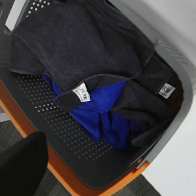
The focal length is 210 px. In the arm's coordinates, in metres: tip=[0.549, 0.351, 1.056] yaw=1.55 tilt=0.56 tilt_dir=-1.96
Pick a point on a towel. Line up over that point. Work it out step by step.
Towel: pixel (78, 42)
Where the gripper would land: (183, 104)
Offset right in the picture ≈ -0.219 m
Offset up in the picture ≈ 0.075 m
Picture right, in the arm's axes = (cos(yaw), sin(yaw)) = (cos(1.55), sin(1.55)) = (0.021, 1.000)
Picture up, in the arm's axes = (-sin(yaw), cos(yaw)) = (-1.000, 0.021)
Move = offset right × picture right + offset up × picture up = -0.219 × (0.021, 1.000) + 0.075 × (-1.000, 0.021) = (-0.080, -0.217) m
Goal = tip + move = (0.549, 0.351) + (-0.080, -0.217) = (0.469, 0.134) m
Length of the move = √((-0.080)² + (-0.217)²) = 0.231 m
Lined up to begin with (within 0.02 m)? 0.231 ≥ 0.02, so no
